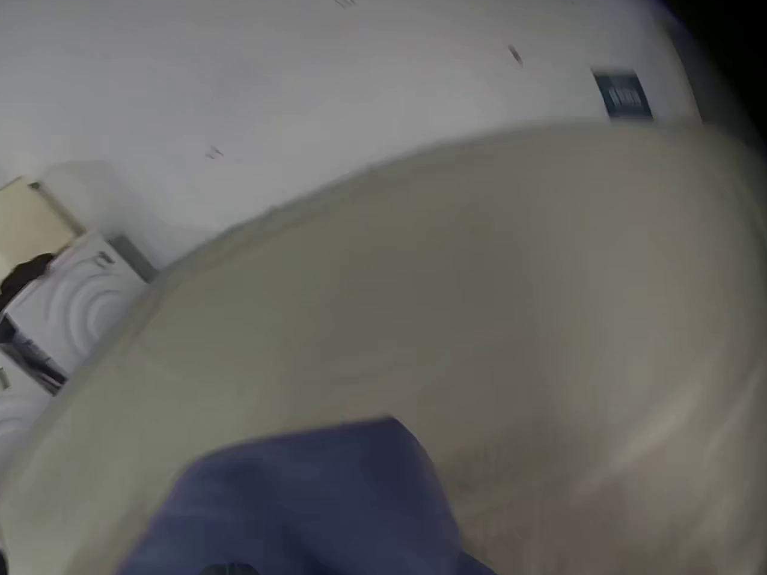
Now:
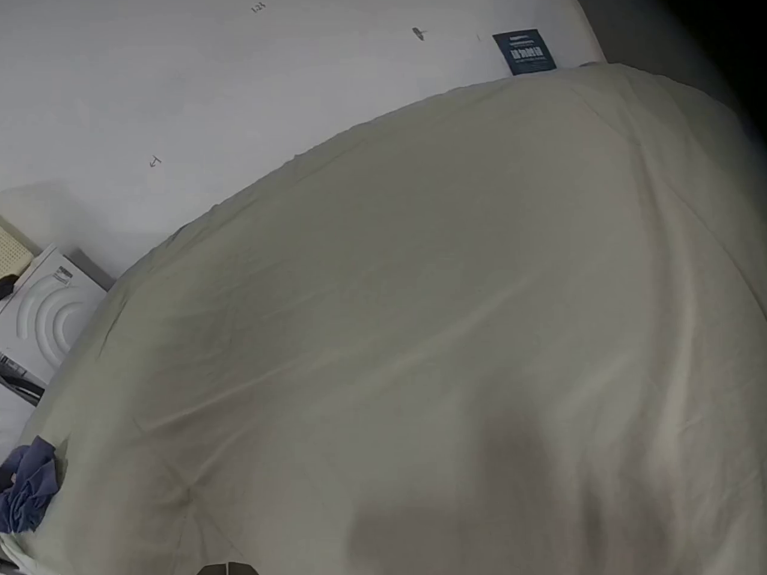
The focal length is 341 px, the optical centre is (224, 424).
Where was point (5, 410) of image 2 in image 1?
[21, 396]
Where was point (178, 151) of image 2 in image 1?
[238, 142]
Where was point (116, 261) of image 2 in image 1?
[162, 251]
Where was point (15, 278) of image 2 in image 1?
[52, 258]
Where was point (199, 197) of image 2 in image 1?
[256, 195]
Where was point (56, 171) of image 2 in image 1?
[106, 150]
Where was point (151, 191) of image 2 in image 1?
[204, 182]
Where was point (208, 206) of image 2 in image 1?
[264, 206]
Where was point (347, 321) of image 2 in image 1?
[429, 422]
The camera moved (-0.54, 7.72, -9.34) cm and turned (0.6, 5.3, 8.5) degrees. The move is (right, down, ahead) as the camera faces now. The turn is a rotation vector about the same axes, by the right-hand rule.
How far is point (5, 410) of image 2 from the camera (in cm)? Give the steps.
Same point in image 1: (21, 396)
Lens distortion: too large to triangulate
Estimated depth ≈ 106.4 cm
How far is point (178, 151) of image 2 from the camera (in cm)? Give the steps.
Same point in image 1: (238, 142)
Lens distortion: too large to triangulate
Estimated depth ≈ 92.7 cm
